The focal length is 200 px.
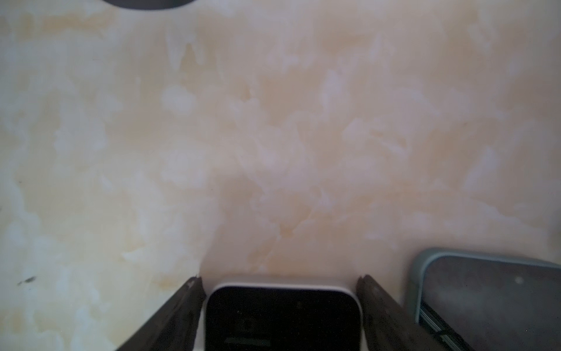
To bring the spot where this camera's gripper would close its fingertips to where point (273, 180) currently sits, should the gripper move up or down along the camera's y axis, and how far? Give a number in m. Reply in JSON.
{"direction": "up", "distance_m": 0.048}

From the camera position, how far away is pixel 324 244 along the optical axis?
0.320 feet

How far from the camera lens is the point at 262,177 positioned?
98 millimetres

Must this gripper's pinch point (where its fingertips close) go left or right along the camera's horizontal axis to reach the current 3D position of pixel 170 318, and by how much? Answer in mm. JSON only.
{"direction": "left", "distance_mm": 37}

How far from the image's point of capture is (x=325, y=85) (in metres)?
0.10

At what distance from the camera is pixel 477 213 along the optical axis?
3.80 inches

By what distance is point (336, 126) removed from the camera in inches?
3.84

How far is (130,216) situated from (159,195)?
0.70 inches

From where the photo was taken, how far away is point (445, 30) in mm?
97

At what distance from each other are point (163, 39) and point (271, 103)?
6.3 cm

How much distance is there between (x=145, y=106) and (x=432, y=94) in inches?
5.64

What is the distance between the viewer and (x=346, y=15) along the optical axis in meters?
0.10

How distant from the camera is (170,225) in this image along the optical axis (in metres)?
0.10

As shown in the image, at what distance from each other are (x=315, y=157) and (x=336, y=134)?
15mm

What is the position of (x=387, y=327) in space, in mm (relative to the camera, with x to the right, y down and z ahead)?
(38, 50, 69)

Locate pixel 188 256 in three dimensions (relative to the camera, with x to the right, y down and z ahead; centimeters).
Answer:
(-4.5, 3.7, 9.8)

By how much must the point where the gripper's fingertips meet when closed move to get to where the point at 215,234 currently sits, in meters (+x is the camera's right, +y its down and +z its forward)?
(-0.031, -0.023, 0.004)

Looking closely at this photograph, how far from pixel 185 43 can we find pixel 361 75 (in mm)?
89

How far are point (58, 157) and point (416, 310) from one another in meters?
0.18

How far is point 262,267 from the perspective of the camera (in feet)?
0.32

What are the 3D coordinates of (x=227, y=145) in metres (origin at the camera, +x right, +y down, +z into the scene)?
(-0.026, -0.015, 0.098)

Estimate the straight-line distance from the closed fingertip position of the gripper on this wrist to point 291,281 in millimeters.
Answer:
8
